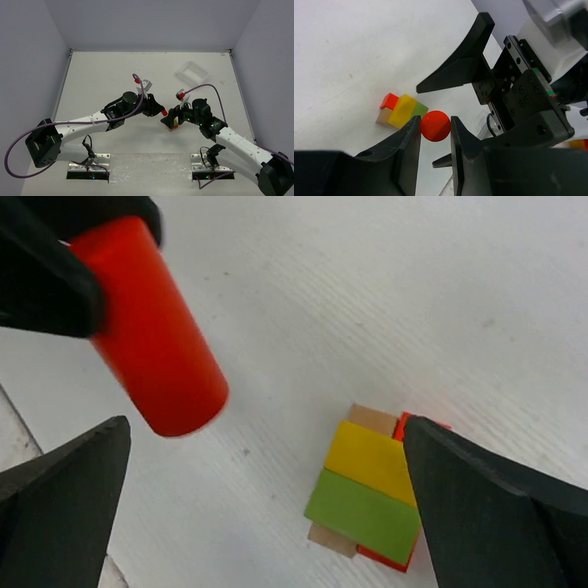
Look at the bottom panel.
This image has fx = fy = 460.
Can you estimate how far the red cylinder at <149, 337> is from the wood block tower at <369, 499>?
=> roughly 14.3 cm
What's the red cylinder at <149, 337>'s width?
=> 2.2 cm
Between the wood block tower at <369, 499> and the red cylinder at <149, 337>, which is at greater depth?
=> The wood block tower, it's more distant.
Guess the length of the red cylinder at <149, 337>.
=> 4.9 cm, roughly.
